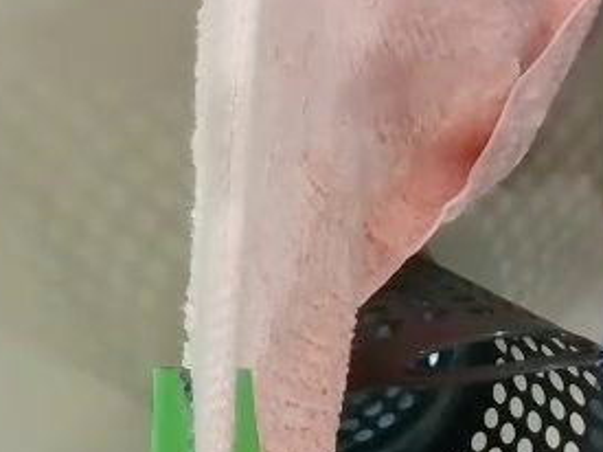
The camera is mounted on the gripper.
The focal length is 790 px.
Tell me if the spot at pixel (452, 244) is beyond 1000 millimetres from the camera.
No.
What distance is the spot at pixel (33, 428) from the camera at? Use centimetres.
About 51.2 centimetres.
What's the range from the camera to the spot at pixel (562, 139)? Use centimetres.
About 54.7 centimetres.
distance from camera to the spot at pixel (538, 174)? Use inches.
About 21.6 inches.
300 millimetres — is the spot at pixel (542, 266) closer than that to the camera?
No.
